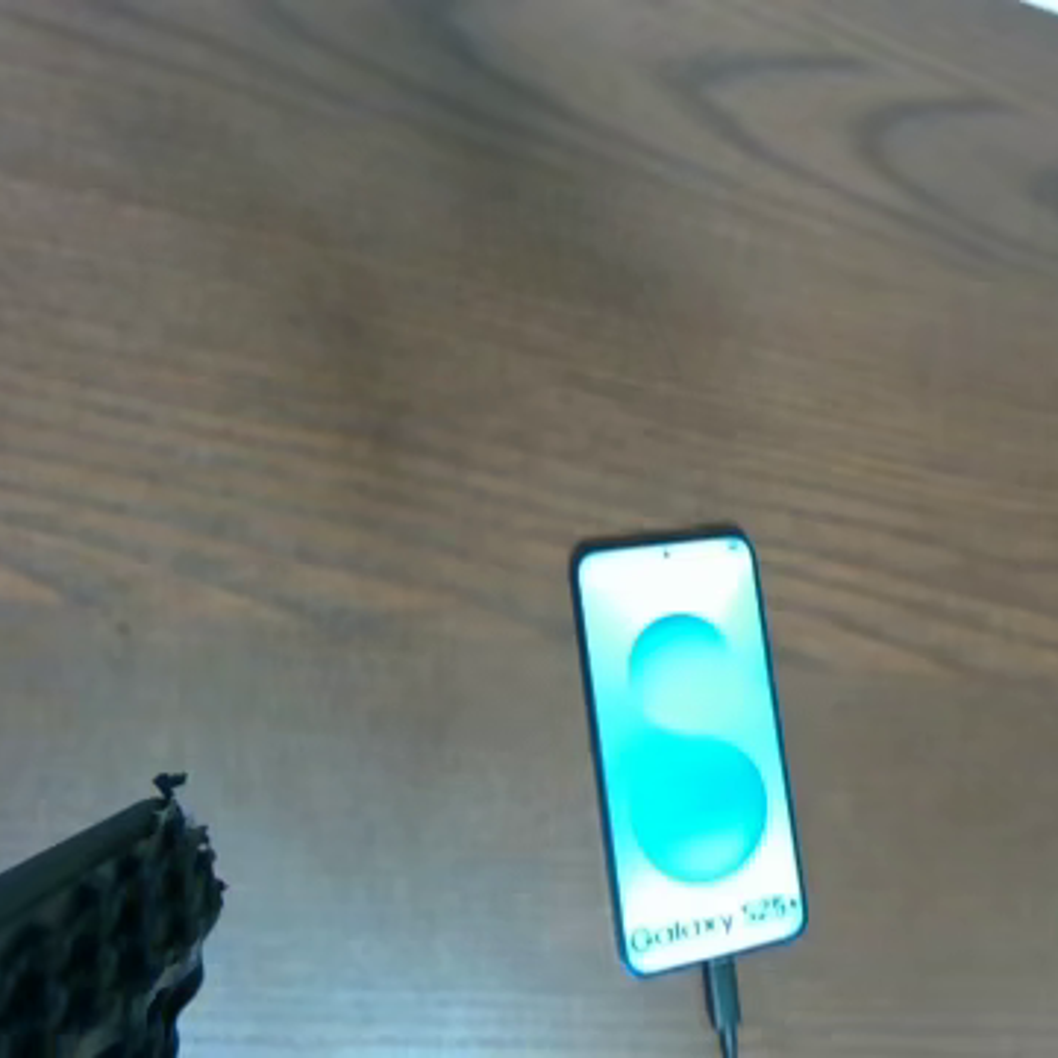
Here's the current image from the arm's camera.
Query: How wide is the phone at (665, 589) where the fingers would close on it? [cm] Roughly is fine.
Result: 7 cm.
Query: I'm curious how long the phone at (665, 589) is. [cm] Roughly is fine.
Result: 16 cm.
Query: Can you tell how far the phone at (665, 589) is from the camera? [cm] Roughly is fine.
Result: 37 cm.
